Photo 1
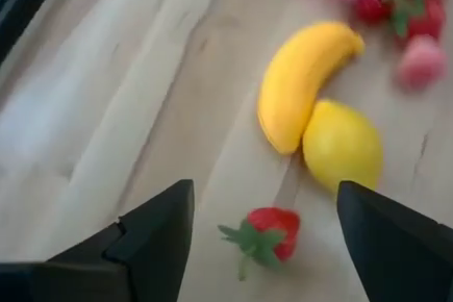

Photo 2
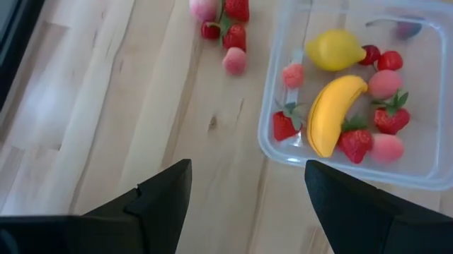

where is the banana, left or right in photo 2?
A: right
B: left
A
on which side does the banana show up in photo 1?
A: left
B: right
B
